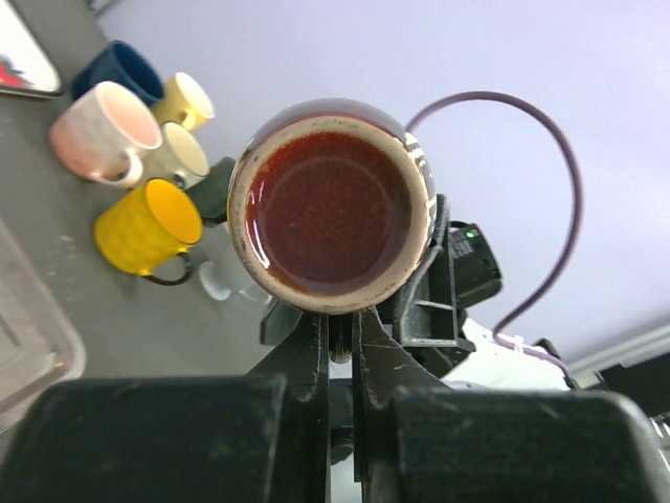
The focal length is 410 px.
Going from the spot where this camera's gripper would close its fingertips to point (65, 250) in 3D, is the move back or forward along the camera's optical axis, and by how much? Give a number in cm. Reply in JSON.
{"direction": "forward", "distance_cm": 26.4}

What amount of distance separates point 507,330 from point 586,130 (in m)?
0.376

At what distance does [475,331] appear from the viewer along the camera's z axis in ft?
1.431

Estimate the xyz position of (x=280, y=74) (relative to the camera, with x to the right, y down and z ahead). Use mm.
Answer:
(-107, -314, 723)

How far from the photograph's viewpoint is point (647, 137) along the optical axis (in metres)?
0.656

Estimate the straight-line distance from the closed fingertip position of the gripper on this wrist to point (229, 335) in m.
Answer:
0.483

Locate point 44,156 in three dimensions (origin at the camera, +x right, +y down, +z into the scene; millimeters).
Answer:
(-328, -106, 448)

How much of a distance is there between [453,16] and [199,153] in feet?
1.517

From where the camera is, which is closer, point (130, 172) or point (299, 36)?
point (130, 172)

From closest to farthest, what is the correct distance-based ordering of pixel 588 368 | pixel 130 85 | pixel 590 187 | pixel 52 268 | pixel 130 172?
pixel 52 268 < pixel 130 172 < pixel 130 85 < pixel 590 187 < pixel 588 368

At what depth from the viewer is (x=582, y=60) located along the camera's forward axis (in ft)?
2.110

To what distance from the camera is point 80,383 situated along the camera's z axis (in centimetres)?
3.4

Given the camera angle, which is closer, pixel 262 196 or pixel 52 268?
pixel 262 196

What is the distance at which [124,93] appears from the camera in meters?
0.488

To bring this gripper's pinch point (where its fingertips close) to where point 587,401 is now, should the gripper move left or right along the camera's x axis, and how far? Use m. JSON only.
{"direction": "right", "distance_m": 0.019}

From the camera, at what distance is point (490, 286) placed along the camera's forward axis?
0.356 meters

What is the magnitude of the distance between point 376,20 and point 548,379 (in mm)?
603

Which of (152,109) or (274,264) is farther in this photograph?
(152,109)

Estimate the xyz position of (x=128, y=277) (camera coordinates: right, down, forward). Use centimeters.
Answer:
(-24.7, 2.9, 47.4)

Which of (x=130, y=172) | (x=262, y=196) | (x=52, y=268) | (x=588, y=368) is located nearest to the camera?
(x=262, y=196)

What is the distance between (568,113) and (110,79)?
687mm

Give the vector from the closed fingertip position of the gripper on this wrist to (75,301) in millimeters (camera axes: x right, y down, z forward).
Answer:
(-260, 29, 247)

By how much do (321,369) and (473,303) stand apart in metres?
0.319

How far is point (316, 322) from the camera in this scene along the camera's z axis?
0.112 m

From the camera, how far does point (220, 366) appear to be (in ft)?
1.774

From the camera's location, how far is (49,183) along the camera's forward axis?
0.437m

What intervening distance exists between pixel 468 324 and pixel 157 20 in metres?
0.745
